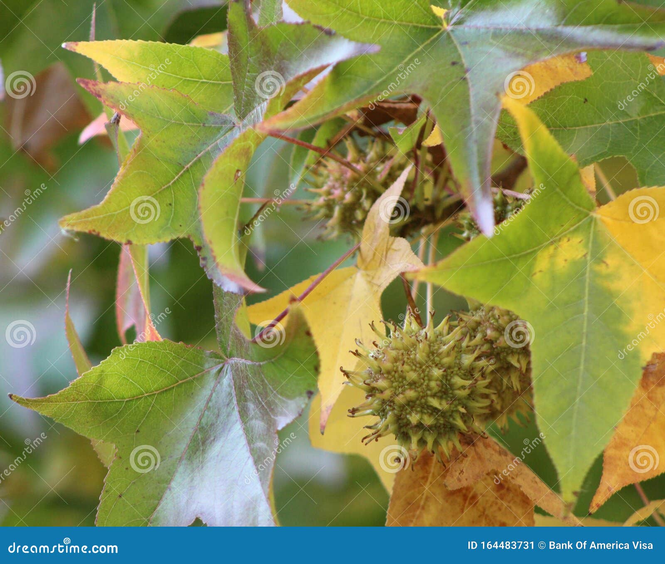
Question: how far away is the yellow leaf located at (349, 297) from the camera in this shot
Use inches. Number only.
Answer: 9.1

Question: Depth to the wilted brown leaf located at (471, 491), please. Use inches. Number only.
Answer: 8.9

